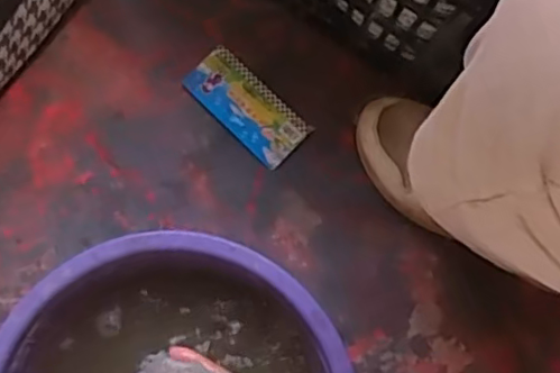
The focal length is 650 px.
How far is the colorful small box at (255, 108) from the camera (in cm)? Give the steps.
Edges: (198, 63), (292, 152)
Physical size ~ 12.8 cm
Size in the image = sqrt((292 - 198)**2 + (152 - 63)**2) = 129 px
Depth = focal length * physical size / size in the image = 650 * 12.8 / 129 = 64.5 cm
